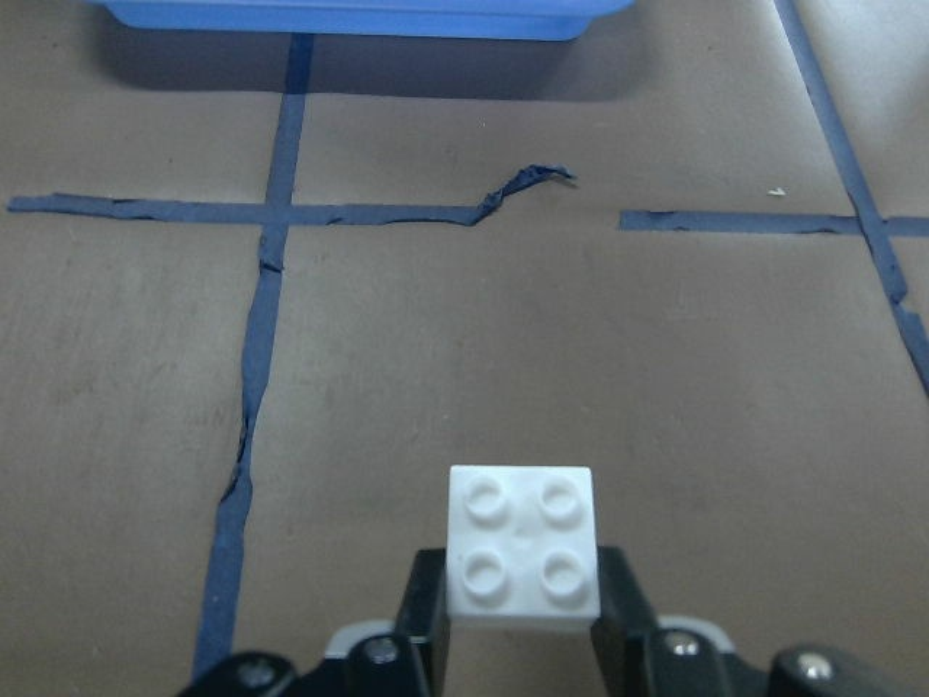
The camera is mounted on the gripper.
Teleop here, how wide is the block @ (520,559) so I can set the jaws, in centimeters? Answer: About 3.1 cm across.
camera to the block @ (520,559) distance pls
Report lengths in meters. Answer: Close to 0.142 m.
